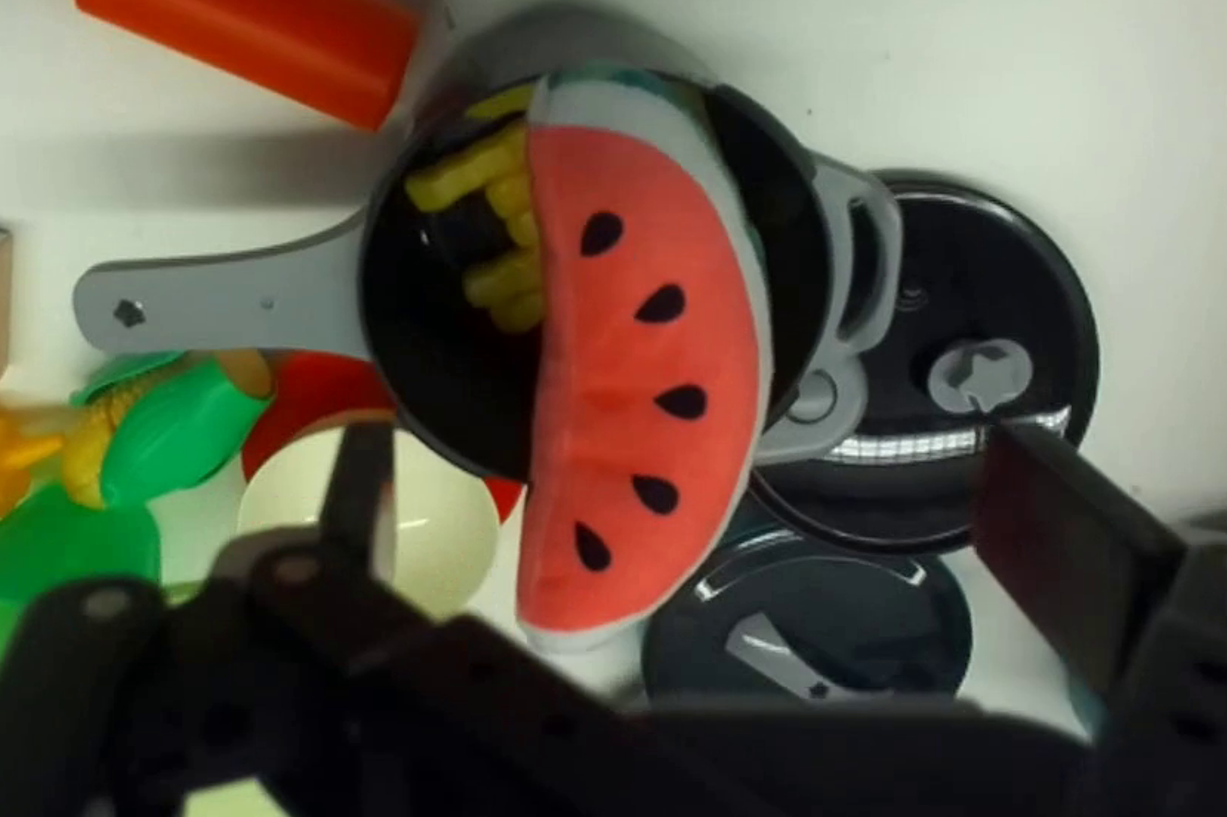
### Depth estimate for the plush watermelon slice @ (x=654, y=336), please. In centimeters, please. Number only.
21.3

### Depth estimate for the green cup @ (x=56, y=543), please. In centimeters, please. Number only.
33.2

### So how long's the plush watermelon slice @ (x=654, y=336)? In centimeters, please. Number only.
11.1

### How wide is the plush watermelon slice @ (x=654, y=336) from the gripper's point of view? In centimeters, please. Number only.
4.6

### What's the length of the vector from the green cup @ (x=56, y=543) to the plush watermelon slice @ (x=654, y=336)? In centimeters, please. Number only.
21.2

